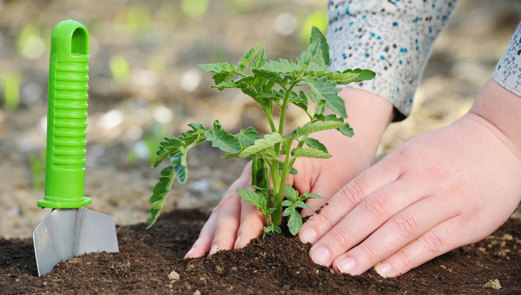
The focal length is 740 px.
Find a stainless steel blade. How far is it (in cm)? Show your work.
Pixel: (72, 236)
Edge pixels: (35, 246), (114, 225)
Apparent size = √((114 - 35)² + (246 - 225)²) = 82 px
True size ≈ 6.6 cm
Depth = focal length · true size / apparent size = 740 · 6.6 / 82 = 59.6 cm
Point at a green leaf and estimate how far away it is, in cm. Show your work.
Pixel: (160, 194)
Edge pixels: (148, 228), (170, 166)
Apparent size = √((170 - 148)² + (228 - 166)²) = 66 px
True size ≈ 4.8 cm
Depth = focal length · true size / apparent size = 740 · 4.8 / 66 = 53.8 cm
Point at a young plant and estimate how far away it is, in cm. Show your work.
Pixel: (273, 144)
Edge pixels: (149, 226), (329, 59)
Apparent size = √((329 - 149)² + (226 - 59)²) = 246 px
True size ≈ 17.9 cm
Depth = focal length · true size / apparent size = 740 · 17.9 / 246 = 53.8 cm
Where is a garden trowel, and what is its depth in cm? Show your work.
Pixel: (68, 157)
Edge pixels: (68, 21), (70, 257)
Apparent size = √((70 - 68)² + (257 - 21)²) = 236 px
True size ≈ 18.4 cm
Depth = focal length · true size / apparent size = 740 · 18.4 / 236 = 57.7 cm
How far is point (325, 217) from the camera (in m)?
0.585
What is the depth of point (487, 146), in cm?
60.3
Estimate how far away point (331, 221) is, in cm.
58.4
